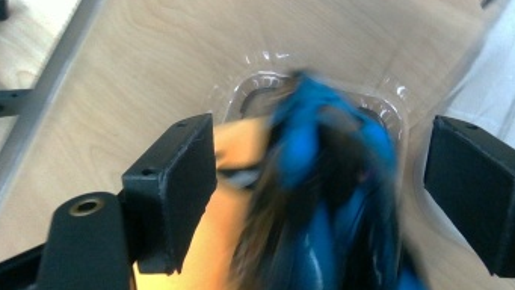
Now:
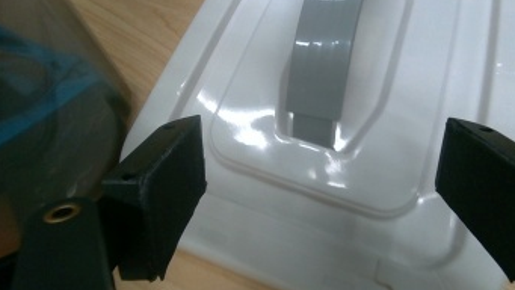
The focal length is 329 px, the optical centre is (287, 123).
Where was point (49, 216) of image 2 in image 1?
on the gripper
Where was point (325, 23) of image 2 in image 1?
out of view
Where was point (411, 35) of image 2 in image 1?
out of view
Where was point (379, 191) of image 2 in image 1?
out of view
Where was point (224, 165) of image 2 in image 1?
hidden
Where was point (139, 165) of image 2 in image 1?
on the gripper
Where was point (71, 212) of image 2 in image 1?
on the gripper
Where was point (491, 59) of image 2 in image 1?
out of view
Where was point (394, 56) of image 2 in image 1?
out of view
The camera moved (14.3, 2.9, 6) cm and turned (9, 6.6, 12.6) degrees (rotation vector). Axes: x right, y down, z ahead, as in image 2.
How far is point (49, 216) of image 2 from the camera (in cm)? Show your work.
Match in image 1: it moves with the camera, so can't triangulate
Depth by eye ≈ 6.0 cm
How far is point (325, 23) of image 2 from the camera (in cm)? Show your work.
Match in image 1: out of view, so can't triangulate
Depth by eye ≈ 13.3 cm
